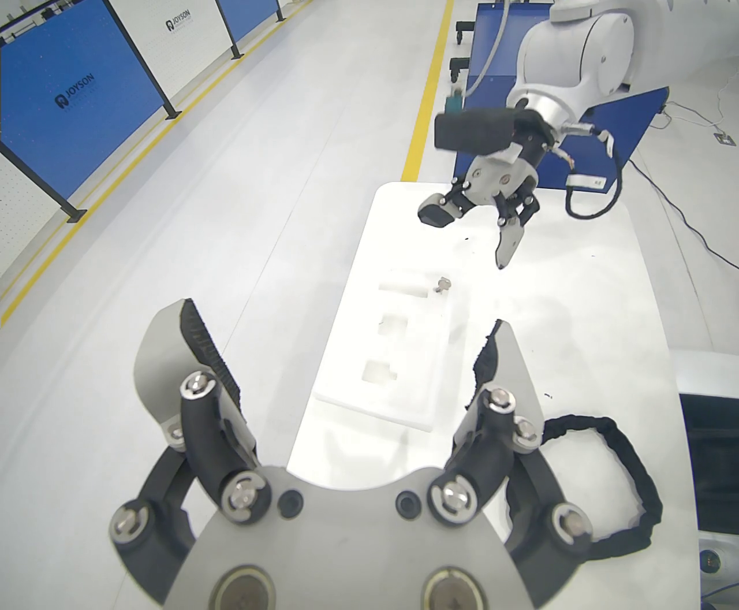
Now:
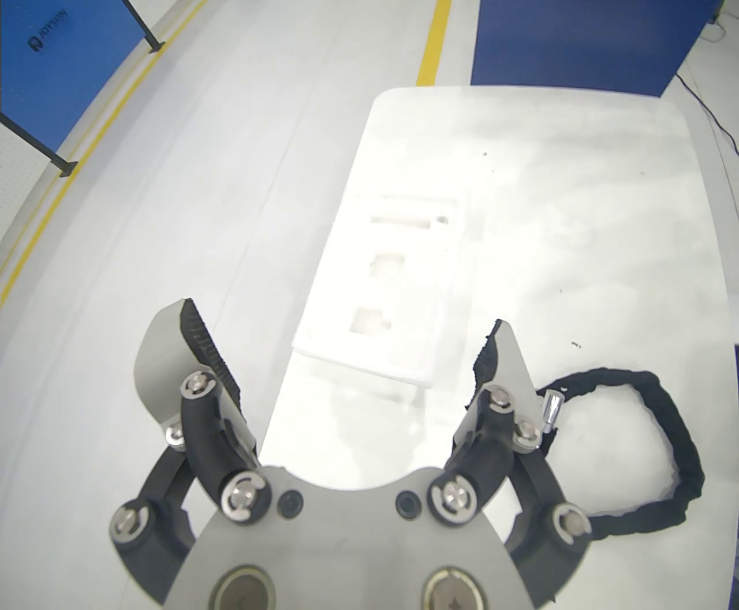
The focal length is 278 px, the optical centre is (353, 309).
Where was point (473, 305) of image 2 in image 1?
[464, 361]
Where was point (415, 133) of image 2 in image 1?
[412, 218]
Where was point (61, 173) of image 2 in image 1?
[69, 219]
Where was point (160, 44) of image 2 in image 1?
[177, 112]
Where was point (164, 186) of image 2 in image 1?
[173, 237]
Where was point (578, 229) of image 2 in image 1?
[544, 300]
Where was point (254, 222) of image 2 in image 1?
[259, 275]
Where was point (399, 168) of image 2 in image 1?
[400, 245]
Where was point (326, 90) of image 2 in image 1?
[329, 165]
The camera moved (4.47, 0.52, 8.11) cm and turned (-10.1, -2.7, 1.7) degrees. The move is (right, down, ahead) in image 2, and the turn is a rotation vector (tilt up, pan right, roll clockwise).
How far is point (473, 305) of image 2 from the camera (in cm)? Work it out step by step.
Match in image 1: (464, 361)
Lens distortion: small
With the camera's turn undone = (464, 361) rotated by (10.1, 2.7, -1.7) degrees = (478, 308)
Shift in x = 478 − 473 = 5 px, too small to triangulate
Estimated depth ≈ 40.2 cm
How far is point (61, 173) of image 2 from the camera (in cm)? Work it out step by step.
Match in image 1: (69, 219)
Lens distortion: too large to triangulate
Estimated depth ≈ 197.4 cm
